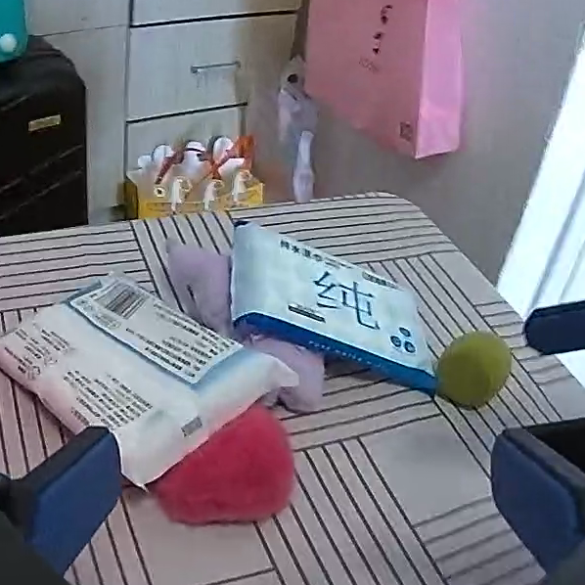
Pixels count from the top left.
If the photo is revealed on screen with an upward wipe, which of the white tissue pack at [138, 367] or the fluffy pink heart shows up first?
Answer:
The fluffy pink heart.
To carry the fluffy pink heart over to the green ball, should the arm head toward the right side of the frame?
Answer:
Yes.
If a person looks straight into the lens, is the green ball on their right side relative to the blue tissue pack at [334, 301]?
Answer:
No.
